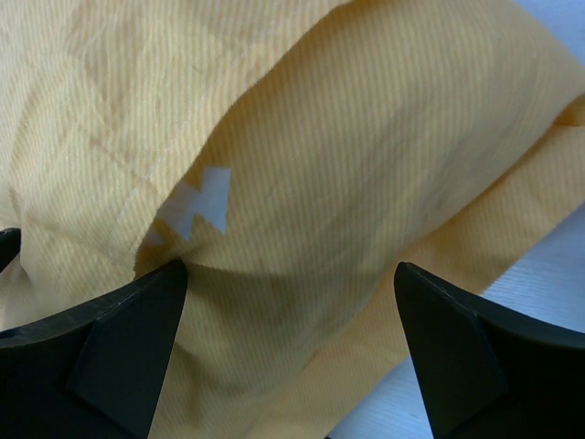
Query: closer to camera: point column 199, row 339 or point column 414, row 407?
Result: point column 199, row 339
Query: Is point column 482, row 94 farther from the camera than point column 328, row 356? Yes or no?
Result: No.
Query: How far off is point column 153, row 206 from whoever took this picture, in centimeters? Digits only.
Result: 12.0
